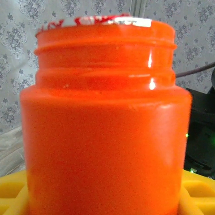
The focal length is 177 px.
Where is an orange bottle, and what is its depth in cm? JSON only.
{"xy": [103, 125], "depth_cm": 4.5}
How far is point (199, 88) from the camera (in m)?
0.656
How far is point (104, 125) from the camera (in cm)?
4.5
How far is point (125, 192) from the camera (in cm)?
5.0
